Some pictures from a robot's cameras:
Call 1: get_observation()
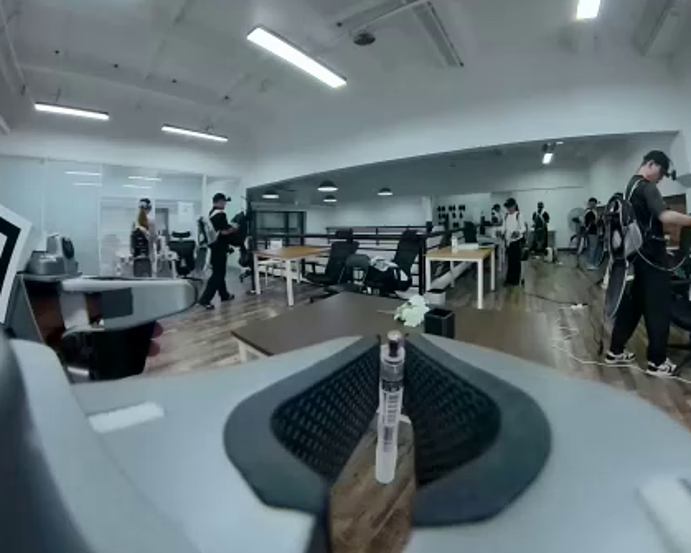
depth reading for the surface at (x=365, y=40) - 4.9ft.
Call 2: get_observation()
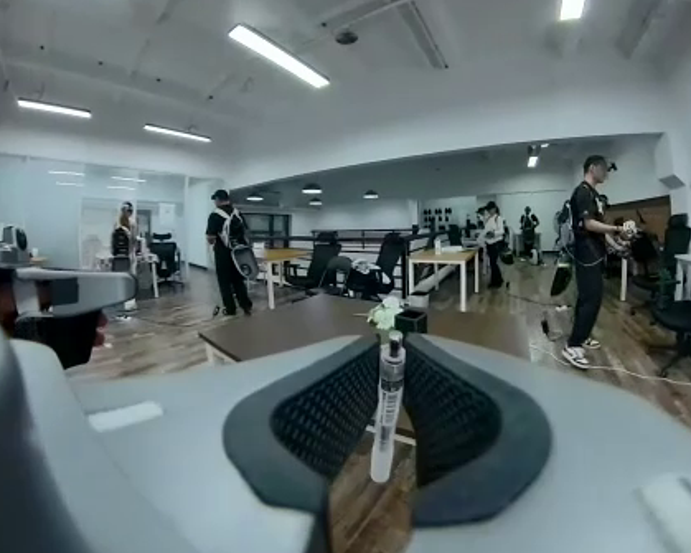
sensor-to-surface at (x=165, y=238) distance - 13.6ft.
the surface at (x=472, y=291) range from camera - 12.0ft.
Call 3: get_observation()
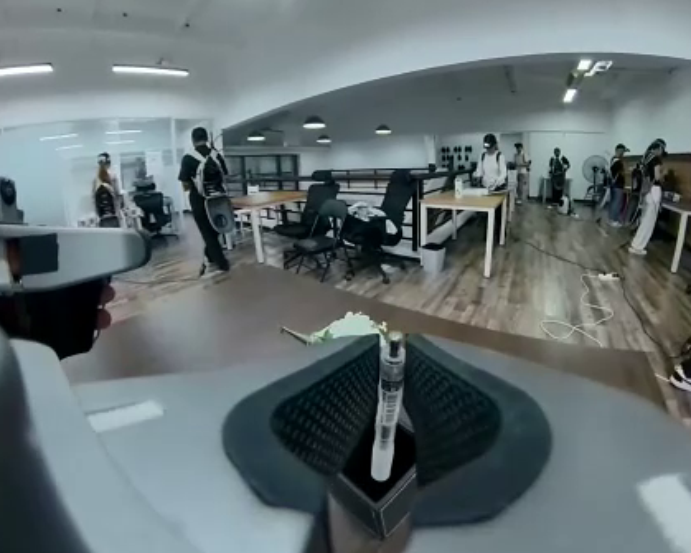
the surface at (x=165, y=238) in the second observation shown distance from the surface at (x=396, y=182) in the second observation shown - 14.9ft.
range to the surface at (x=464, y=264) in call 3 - 8.0ft.
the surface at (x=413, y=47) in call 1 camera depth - 7.1ft.
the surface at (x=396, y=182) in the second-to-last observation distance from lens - 15.7ft.
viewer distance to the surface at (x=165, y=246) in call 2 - 13.6ft.
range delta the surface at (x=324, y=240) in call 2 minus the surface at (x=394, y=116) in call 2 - 3.1ft.
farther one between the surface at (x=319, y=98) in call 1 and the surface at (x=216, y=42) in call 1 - The surface at (x=319, y=98) in call 1.
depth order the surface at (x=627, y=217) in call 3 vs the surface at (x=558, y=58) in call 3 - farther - The surface at (x=627, y=217) in call 3.
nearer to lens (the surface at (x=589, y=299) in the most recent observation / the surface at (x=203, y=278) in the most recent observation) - The surface at (x=589, y=299) in the most recent observation.
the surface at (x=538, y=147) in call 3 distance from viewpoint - 11.6ft.
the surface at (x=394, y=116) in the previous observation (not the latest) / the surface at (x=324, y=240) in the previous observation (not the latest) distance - 6.9ft.
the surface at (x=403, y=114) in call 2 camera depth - 9.2ft.
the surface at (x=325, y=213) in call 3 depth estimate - 8.0ft.
